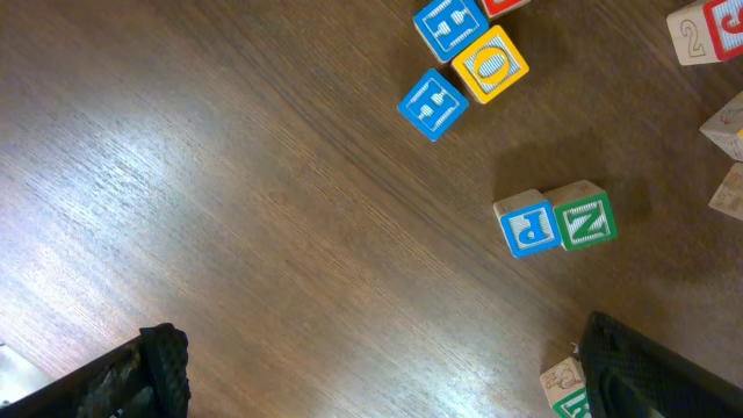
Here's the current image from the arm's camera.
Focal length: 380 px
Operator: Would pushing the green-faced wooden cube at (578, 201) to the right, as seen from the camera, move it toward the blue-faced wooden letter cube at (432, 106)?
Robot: No.
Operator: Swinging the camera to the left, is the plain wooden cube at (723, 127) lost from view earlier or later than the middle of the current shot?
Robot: Earlier.
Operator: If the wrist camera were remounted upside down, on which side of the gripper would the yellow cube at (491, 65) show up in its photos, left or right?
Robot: Left.
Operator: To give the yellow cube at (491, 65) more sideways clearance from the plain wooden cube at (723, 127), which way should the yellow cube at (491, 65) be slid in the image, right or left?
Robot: Left.
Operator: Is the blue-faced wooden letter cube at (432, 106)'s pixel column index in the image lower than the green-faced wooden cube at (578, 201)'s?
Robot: Yes.
